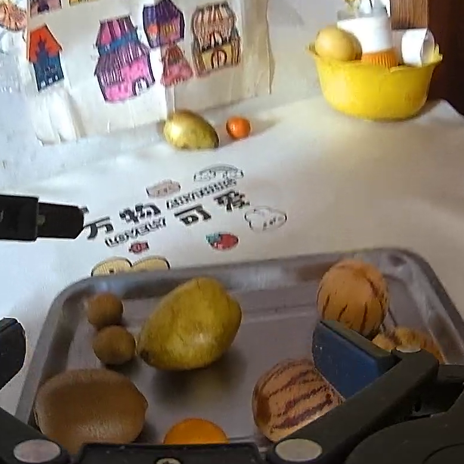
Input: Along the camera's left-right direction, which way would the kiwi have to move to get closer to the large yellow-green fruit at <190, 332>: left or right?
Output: right
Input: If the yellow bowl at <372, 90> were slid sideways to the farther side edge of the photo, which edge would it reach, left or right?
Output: left
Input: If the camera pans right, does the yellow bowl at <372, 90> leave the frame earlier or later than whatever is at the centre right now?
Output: later
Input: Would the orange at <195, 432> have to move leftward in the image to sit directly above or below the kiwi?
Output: yes
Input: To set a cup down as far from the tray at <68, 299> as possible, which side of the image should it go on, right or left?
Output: right
